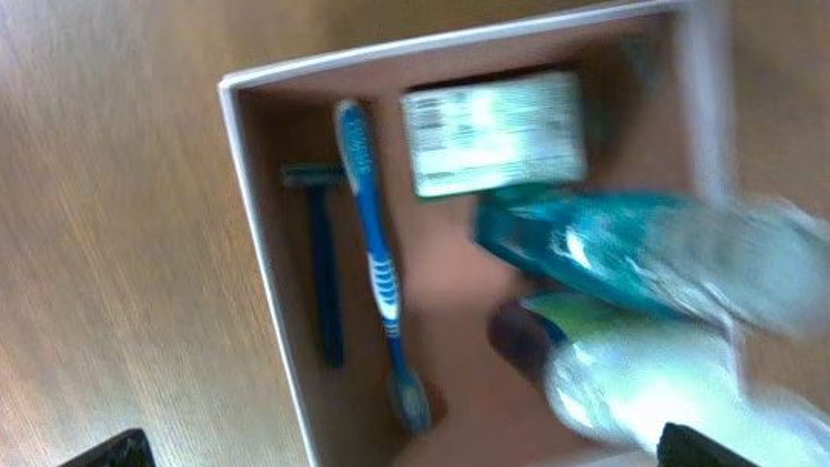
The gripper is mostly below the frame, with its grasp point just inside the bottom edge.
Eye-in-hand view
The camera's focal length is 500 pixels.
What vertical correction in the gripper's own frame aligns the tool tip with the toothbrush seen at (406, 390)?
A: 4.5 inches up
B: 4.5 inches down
B

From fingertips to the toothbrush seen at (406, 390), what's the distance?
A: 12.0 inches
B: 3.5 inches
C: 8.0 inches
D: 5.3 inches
C

